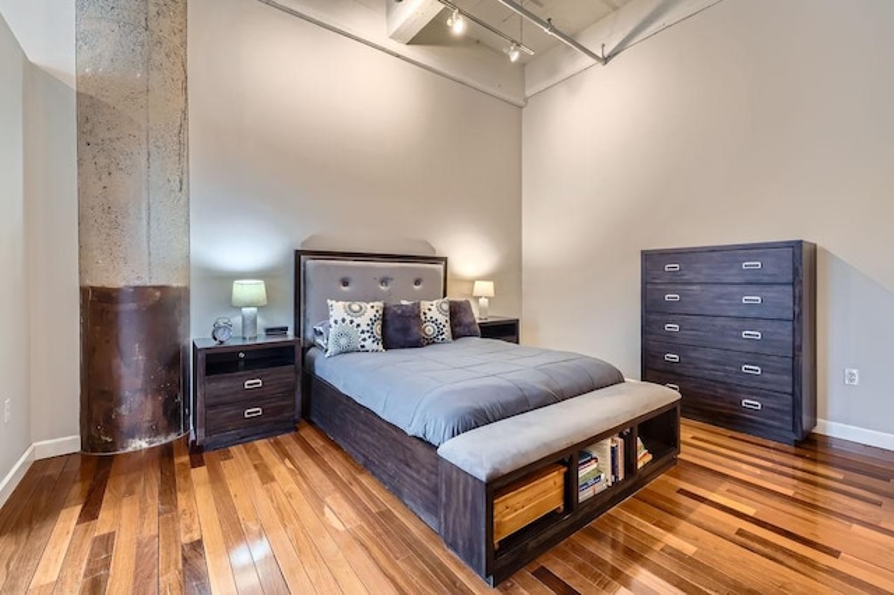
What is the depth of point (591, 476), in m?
1.882
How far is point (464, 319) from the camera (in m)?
3.688
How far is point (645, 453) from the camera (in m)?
2.202
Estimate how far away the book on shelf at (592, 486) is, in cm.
186.8
